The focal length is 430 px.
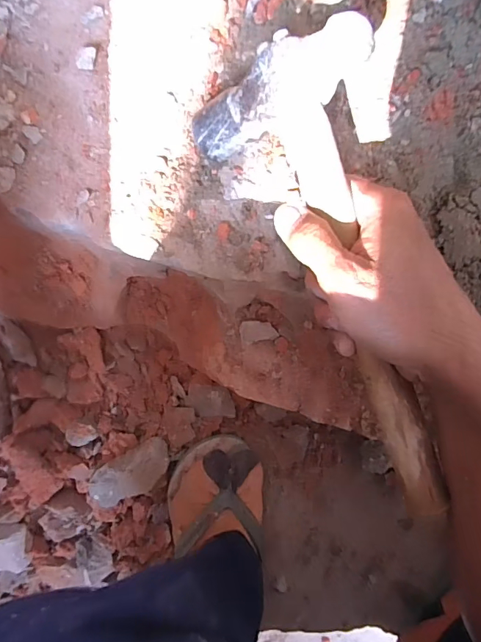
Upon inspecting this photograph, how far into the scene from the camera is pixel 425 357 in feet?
0.77

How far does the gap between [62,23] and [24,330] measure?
32.2cm

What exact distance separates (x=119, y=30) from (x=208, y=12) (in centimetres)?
6.6

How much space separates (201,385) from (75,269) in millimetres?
177

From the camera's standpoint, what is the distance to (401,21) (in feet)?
0.98

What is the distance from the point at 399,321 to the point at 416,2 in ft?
0.75

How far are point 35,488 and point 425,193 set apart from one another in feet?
1.62

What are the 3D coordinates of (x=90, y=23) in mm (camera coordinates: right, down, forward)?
(-110, -218, 315)

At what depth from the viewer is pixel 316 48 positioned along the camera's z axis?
242 mm

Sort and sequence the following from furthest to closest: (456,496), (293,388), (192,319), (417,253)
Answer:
(192,319) > (293,388) > (456,496) > (417,253)

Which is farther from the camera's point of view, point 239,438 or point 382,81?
point 239,438

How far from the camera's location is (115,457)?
47.8 cm

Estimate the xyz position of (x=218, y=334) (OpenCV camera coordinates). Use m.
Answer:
(-0.021, 0.013, 0.405)

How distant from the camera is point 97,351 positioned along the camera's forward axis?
481mm

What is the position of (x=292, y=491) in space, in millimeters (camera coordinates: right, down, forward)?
(61, 201, 513)

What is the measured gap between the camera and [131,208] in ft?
1.07

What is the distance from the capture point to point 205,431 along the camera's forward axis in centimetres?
50.0

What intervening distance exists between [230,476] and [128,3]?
445 millimetres

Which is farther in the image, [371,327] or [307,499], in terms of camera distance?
[307,499]

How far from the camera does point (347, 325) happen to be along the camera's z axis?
9.54 inches

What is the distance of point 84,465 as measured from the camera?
48.5 cm

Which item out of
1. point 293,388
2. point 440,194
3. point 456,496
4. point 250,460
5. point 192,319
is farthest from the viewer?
point 250,460

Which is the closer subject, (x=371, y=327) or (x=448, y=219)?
(x=371, y=327)
